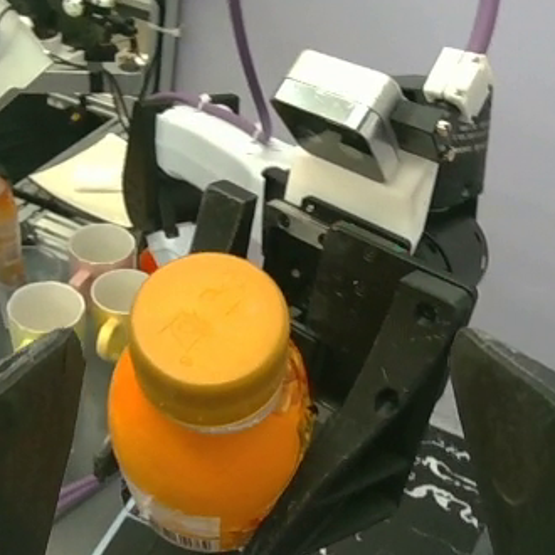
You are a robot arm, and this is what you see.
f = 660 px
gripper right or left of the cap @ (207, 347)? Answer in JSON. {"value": "right"}
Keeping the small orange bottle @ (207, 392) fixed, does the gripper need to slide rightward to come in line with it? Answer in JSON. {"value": false}
